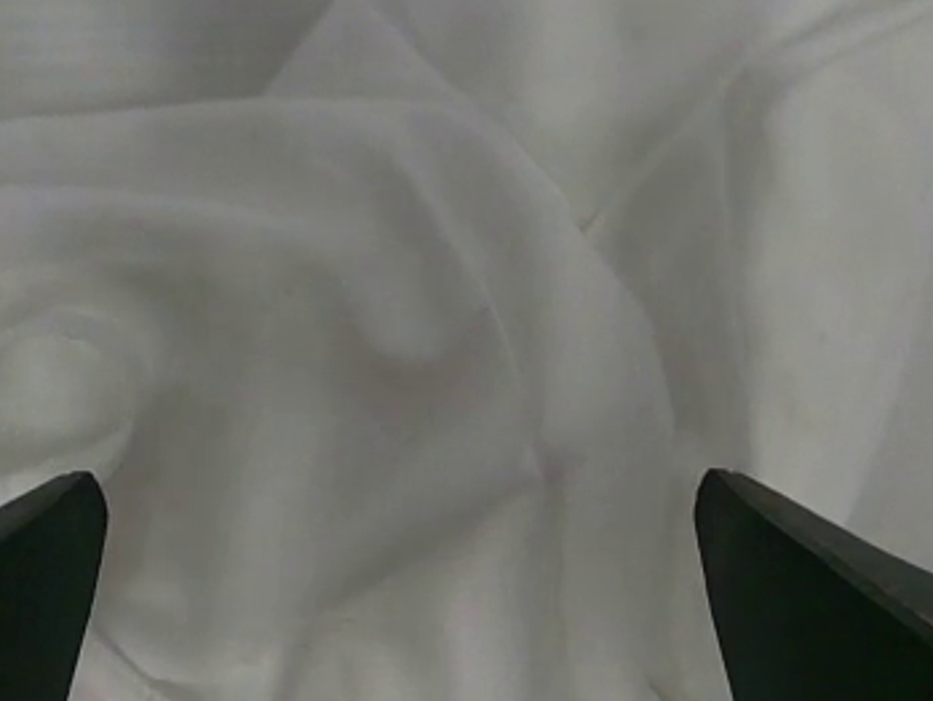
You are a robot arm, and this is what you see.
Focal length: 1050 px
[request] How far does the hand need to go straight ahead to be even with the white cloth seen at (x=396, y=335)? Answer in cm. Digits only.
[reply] 2.9
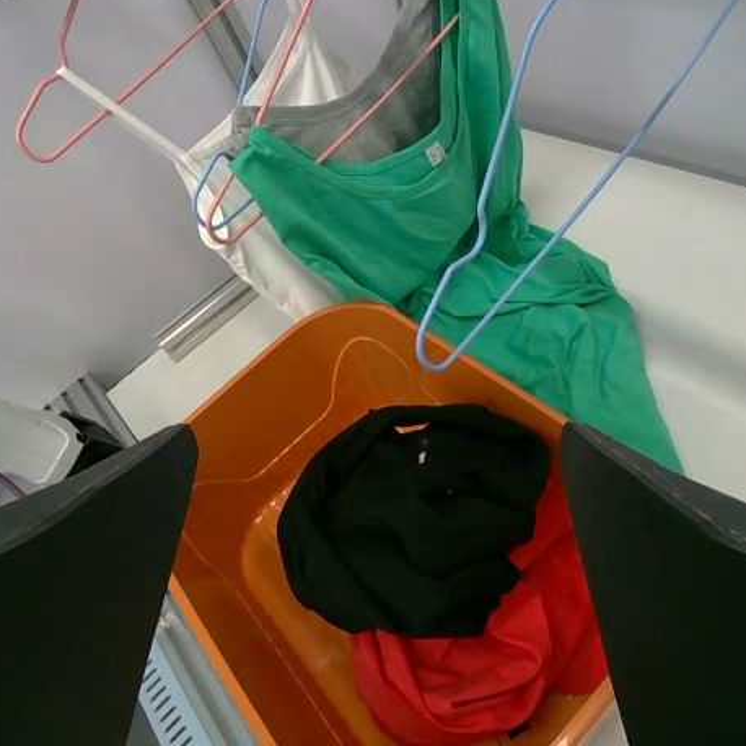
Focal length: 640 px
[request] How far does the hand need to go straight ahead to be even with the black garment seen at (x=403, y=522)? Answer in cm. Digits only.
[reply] 8.9
